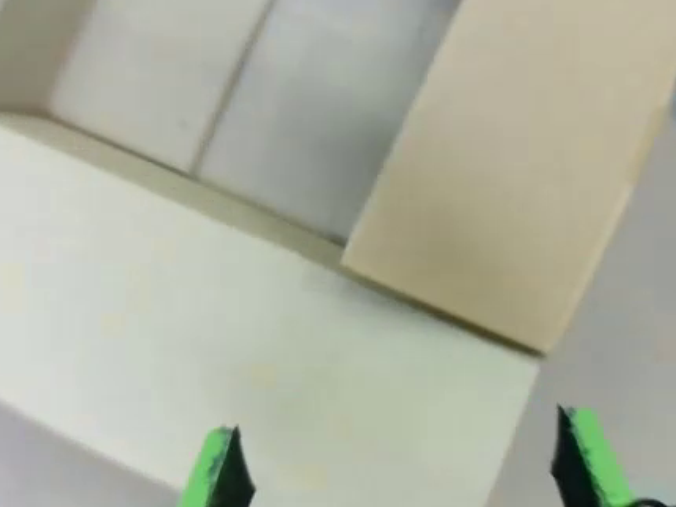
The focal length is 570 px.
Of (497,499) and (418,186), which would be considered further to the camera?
(497,499)

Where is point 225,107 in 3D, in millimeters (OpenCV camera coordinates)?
(-72, -92, 353)

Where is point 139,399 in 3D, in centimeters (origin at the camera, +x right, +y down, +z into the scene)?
(-9.9, 7.0, 26.6)

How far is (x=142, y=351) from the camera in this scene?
0.264 meters

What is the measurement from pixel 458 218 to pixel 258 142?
0.161 metres

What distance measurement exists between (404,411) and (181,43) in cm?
26.2

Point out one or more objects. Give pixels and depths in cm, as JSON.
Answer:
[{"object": "box", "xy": [222, 52], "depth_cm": 34.7}]

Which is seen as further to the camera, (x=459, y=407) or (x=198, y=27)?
(x=198, y=27)

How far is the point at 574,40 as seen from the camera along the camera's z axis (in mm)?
234

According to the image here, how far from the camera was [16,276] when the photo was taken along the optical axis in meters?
0.258

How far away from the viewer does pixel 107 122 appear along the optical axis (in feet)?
1.150

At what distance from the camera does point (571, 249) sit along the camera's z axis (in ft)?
0.838

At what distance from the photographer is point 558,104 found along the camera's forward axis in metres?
0.239

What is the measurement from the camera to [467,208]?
244mm

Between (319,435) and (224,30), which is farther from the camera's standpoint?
(224,30)

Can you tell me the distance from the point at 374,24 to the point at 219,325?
0.212m

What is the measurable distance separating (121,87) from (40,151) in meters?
0.111

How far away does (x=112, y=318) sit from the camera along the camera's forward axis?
26.2cm
